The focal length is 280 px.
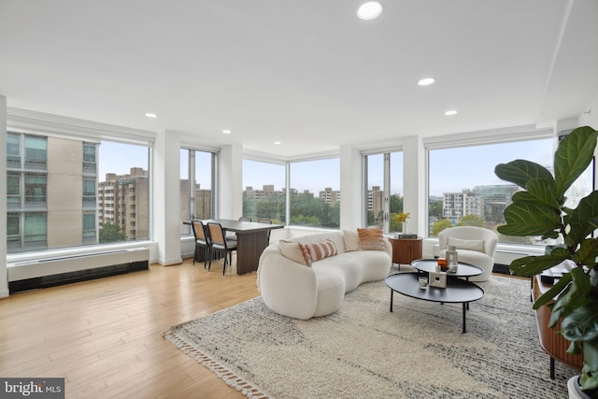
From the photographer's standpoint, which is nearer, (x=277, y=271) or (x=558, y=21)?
(x=558, y=21)

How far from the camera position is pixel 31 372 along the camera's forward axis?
2.15 meters

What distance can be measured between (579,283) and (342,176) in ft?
18.9

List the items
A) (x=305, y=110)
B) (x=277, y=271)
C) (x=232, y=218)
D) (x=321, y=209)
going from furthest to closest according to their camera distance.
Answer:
(x=321, y=209) > (x=232, y=218) > (x=305, y=110) > (x=277, y=271)

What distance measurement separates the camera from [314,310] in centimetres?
300

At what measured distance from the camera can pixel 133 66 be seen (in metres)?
2.79

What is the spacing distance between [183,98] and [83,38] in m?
1.42

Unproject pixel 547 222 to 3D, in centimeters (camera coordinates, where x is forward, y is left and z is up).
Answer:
(129, -114, -11)

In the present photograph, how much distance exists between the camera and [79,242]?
16.5ft

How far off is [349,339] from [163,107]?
389 centimetres

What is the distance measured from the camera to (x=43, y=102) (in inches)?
152

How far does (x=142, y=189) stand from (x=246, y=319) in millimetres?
4102

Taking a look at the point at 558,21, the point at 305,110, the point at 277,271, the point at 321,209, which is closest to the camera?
the point at 558,21

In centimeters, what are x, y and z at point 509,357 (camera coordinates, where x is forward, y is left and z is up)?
(231, -173, -130)

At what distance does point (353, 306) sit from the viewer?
3.40 metres

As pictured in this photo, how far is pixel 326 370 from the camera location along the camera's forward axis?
2.12m

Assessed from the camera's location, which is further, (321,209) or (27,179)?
(321,209)

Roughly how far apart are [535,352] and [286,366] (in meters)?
2.11

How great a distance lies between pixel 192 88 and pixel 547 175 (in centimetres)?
338

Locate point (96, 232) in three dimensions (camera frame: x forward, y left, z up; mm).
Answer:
(5223, 3755, -607)

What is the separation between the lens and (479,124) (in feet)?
16.2

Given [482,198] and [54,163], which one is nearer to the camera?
[54,163]

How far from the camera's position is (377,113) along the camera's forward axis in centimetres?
431
